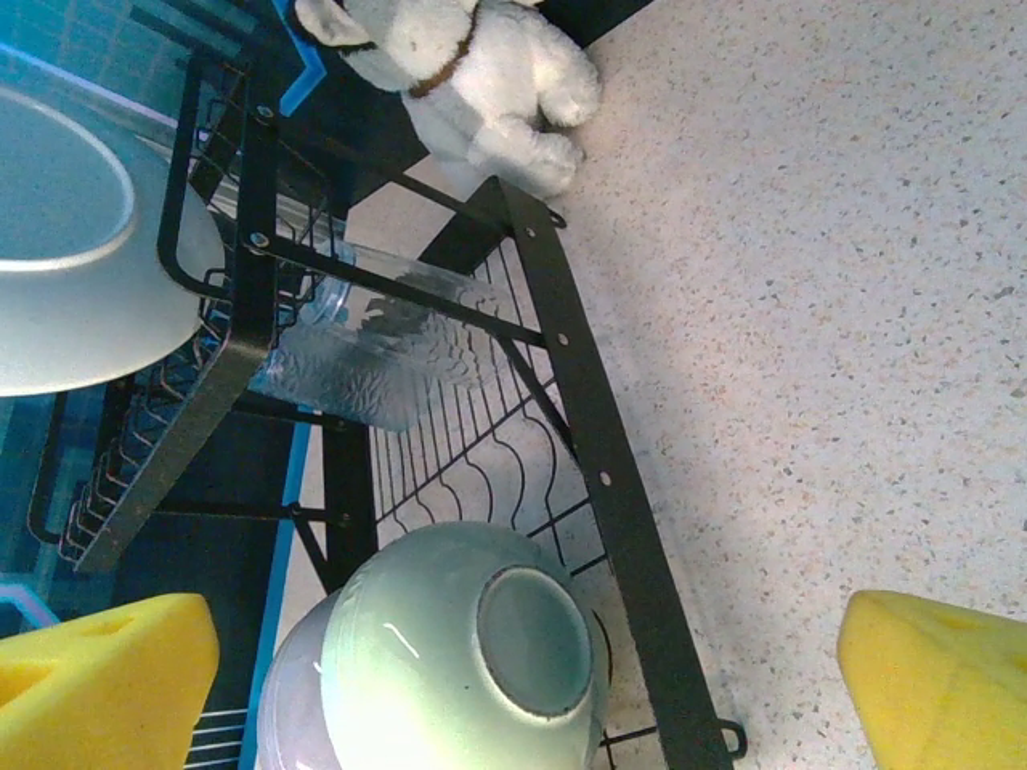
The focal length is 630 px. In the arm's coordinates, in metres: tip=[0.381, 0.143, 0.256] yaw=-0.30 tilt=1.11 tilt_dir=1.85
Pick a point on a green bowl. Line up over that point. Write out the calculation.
Green bowl: pixel (466, 650)
Where the gripper would land: (986, 635)
Offset right in the image ≈ -0.160 m
Offset up in the image ≈ -0.004 m
Image right, in the arm's axes = (cos(yaw), sin(yaw)) = (cos(-0.30), sin(-0.30)) = (0.955, -0.296)
Image up, in the arm's axes = (-sin(yaw), cos(yaw)) = (0.296, 0.955)
Move = offset right * image right + offset up * image up = -0.160 * (0.955, -0.296) + (-0.004) * (0.296, 0.955) = (-0.154, 0.044) m
New position = tip + move = (0.381, 0.143) + (-0.154, 0.044) = (0.227, 0.187) m
Distance to move = sqrt((-0.154)^2 + 0.044^2) = 0.160 m
Lined up already (within 0.02 m)? 0.160 >= 0.02, so no
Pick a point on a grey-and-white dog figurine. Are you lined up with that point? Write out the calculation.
Grey-and-white dog figurine: pixel (466, 72)
Where the gripper would land: (986, 635)
Offset right in the image ≈ -0.190 m
Offset up in the image ≈ 0.371 m
Image right, in the arm's axes = (cos(yaw), sin(yaw)) = (cos(-0.30), sin(-0.30)) = (0.955, -0.296)
Image up, in the arm's axes = (-sin(yaw), cos(yaw)) = (0.296, 0.955)
Move = offset right * image right + offset up * image up = -0.190 * (0.955, -0.296) + 0.371 * (0.296, 0.955) = (-0.072, 0.411) m
New position = tip + move = (0.381, 0.143) + (-0.072, 0.411) = (0.309, 0.554) m
Distance to move = sqrt((-0.072)^2 + 0.411^2) = 0.417 m
Lined up (within 0.02 m)? 0.417 >= 0.02, so no
